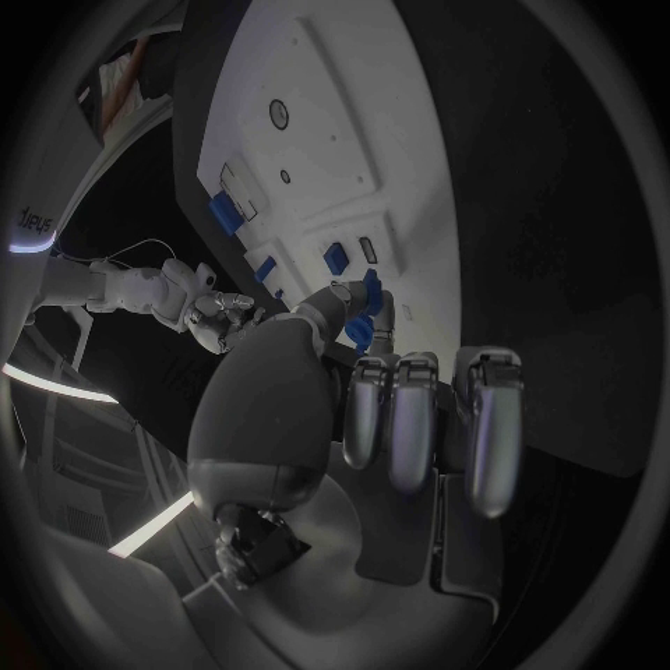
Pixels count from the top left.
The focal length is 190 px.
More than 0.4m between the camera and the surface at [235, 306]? No.
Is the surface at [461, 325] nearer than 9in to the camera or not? Yes.
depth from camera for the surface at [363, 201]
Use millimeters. 141
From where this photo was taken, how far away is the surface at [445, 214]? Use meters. 0.108
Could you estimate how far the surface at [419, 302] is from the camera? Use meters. 0.180
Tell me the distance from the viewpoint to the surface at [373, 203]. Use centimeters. 13.7
